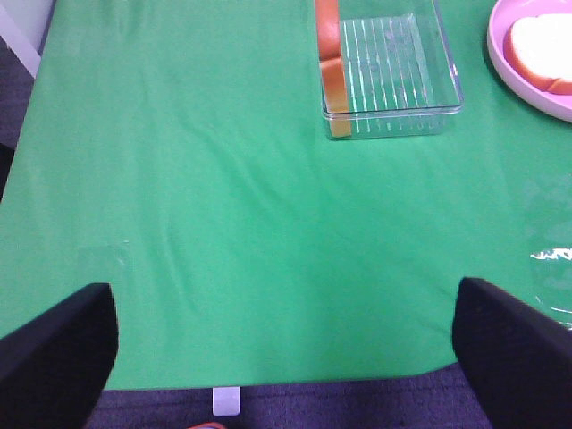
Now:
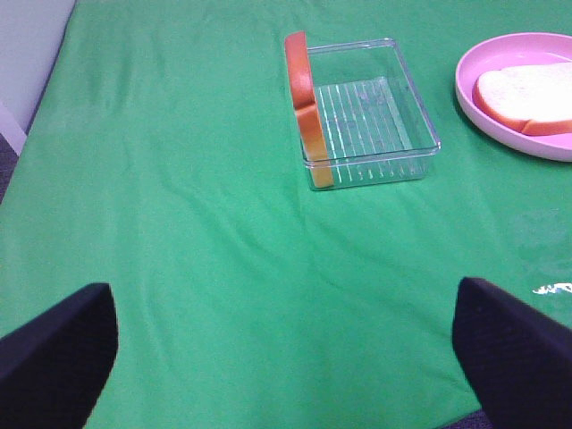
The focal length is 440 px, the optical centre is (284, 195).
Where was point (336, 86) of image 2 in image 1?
[362, 21]
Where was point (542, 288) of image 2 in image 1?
[542, 253]
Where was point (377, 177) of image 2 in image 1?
[396, 130]
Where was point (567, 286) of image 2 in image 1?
[566, 253]
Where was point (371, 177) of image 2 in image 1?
[389, 129]
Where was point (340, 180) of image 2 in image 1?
[358, 131]
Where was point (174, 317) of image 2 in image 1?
[193, 257]
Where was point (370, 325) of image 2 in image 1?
[374, 277]
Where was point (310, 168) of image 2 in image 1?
[329, 119]
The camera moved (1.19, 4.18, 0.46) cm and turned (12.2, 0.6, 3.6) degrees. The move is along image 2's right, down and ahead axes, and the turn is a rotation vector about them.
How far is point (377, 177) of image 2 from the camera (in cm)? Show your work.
Same point in image 1: (396, 130)
Lens distortion: small
Corrected for the turn = (396, 130) rotated by (-12.2, -0.6, -3.6) degrees = (389, 218)
Parallax in y = 218 - 177 = 41 px
Pixels from centre = 218 - 195 = 23 px
Depth = (focal length × move down - pixels from centre × move ahead) / parallax = (440 × 4.18 - 23 × 0.46) / 41 = (1839.2 - 10.58) / 41 = 1828.62 / 41 = 44.6 cm
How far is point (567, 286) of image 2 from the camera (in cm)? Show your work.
Same point in image 1: (566, 253)
Lens distortion: small
Corrected for the turn = (566, 253) rotated by (-12.2, -0.6, -3.6) degrees = (579, 333)
Parallax in y = 333 - 286 = 47 px
Pixels from centre = 333 - 195 = 138 px
Depth = (focal length × move down - pixels from centre × move ahead) / parallax = (440 × 4.18 - 138 × 0.46) / 47 = (1839.2 - 63.48) / 47 = 1775.72 / 47 = 37.8 cm
